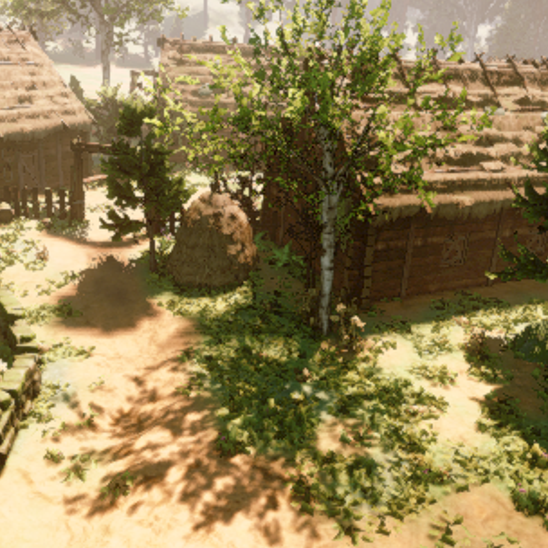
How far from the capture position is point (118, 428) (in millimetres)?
14255

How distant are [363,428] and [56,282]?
12.5 metres

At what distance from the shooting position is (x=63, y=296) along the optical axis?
20.0m

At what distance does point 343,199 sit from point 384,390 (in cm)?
708

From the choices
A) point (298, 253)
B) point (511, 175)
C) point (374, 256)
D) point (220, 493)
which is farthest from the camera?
point (298, 253)

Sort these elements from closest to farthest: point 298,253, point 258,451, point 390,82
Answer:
point 258,451, point 390,82, point 298,253

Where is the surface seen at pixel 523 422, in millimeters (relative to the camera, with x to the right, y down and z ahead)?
(5969, 3500, 13819)

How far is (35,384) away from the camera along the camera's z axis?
14.3 metres

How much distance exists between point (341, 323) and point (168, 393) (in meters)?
5.21

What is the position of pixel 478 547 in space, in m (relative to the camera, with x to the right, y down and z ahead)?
(3.69, 4.87, 10.55)

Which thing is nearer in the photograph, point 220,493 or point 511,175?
point 220,493

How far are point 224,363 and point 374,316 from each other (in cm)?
550

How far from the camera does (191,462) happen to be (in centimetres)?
1261

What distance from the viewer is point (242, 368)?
1603cm

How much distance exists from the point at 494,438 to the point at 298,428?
4.50 meters

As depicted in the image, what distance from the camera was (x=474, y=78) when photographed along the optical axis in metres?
22.2

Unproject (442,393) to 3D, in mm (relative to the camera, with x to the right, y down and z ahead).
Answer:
(4405, 3070, 15080)

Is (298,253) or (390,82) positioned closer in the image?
(390,82)

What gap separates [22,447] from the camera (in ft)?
41.7

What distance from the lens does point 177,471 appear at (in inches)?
486

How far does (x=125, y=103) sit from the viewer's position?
61.3ft

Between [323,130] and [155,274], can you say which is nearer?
[323,130]

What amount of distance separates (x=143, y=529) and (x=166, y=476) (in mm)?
1380
